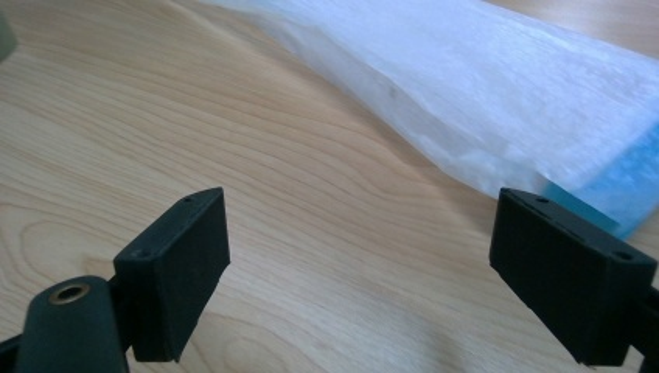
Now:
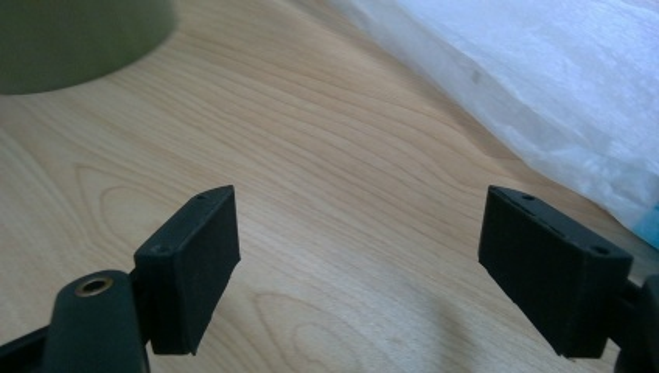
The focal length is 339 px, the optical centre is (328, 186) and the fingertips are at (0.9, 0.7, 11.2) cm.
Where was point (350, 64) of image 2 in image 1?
[282, 86]
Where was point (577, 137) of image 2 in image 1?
[479, 143]
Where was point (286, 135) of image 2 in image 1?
[219, 158]
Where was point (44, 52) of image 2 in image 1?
out of view
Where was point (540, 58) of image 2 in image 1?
[453, 74]
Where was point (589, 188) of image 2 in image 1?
[489, 187]
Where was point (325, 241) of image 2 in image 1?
[255, 257]
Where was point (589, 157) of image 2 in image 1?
[488, 160]
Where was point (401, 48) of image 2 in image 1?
[329, 70]
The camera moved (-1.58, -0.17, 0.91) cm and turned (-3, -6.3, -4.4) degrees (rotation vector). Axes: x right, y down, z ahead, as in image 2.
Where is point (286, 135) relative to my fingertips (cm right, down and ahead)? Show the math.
In image 1: (219, 158)
Lens distortion: small
With the camera's turn undone = (219, 158) rotated by (3, 6.3, 4.4) degrees = (261, 134)
Parallax in x = 261 - 286 = -25 px
Pixels from centre = 261 - 328 = -67 px
Depth = (focal length × move right - pixels from centre × move ahead) / parallax = (339 × (-1.58) - (-67) × 0.91) / (-25) = (-535.62 - (-60.97)) / (-25) = -474.65 / (-25) = 19.0 cm
Right of the camera = (x - centre x) × depth / focal length = (286 - 328) × 19.0 / 339 = -2.4 cm
Down from the camera = (y - centre y) × depth / focal length = (135 - 186) × 19.0 / 339 = -2.9 cm
From the fingertips = (right, down, depth) - fingertips = (-2.4, -2.9, 19.0) - (0.9, 0.7, 11.2) = (-3.3, -3.6, 7.8) cm
Is that point where the fingertips would close? no
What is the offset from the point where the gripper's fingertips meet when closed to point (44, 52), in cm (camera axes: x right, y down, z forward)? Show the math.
In image 1: out of view, so can't triangulate
Depth by eye ≈ 21.0 cm
Right of the camera ≈ -17.8 cm
Down from the camera ≈ -8.4 cm
From the fingertips = (right, down, depth) - fingertips = (-17.8, -8.4, 21.0) - (0.9, 0.7, 11.2) = (-18.7, -9.1, 9.8) cm
Is that point where the fingertips would close? no
